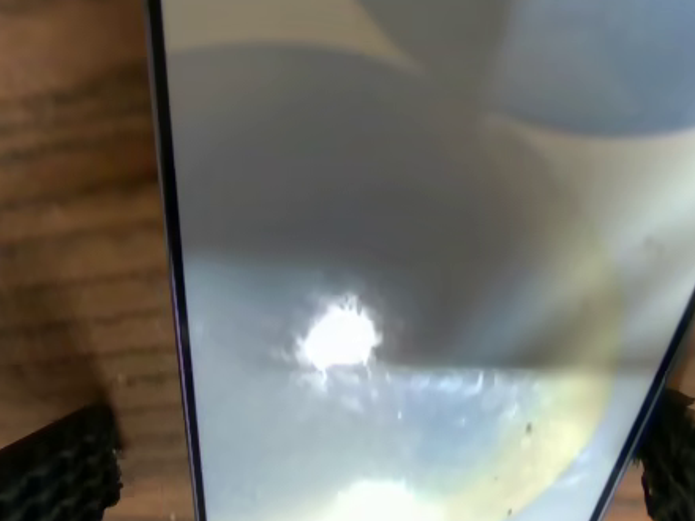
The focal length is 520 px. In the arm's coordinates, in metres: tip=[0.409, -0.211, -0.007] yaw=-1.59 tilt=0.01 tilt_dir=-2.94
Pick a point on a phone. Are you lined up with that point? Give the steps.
Phone: pixel (394, 496)
Spot straight below the gripper: (357, 433)
Gap right in the image ~ 0.006 m
Gap up in the image ~ -0.010 m
Image right, in the arm's axes = (cos(yaw), sin(yaw)) = (cos(-1.59), sin(-1.59)) = (-0.019, -1.000)
Image up, in the arm's axes = (-sin(yaw), cos(yaw)) = (1.000, -0.019)
Move = gap right * image right + gap up * image up = 0.006 * (-0.019, -1.000) + (-0.010) * (1.000, -0.019) = (-0.010, -0.006) m
New position = tip + move = (0.409, -0.211) + (-0.010, -0.006) = (0.399, -0.217) m
Length of the move = sqrt((-0.010)**2 + (-0.006)**2) = 0.012 m
Lined up (within 0.02 m)? 0.012 < 0.02, so yes
